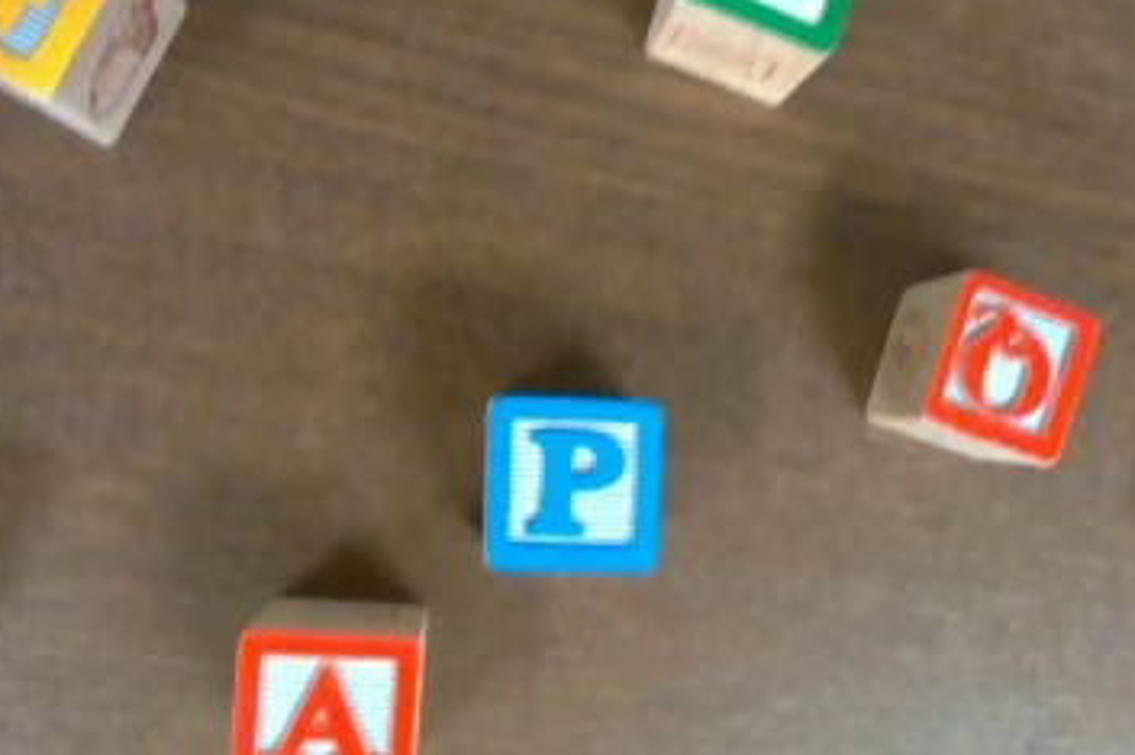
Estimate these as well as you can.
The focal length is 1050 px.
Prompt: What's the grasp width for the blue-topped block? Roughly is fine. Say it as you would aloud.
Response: Three centimetres

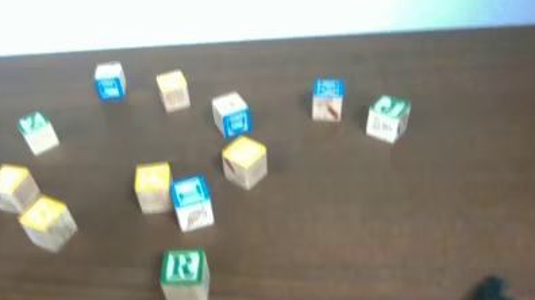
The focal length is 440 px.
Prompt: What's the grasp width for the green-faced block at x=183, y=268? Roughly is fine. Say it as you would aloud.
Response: Three centimetres

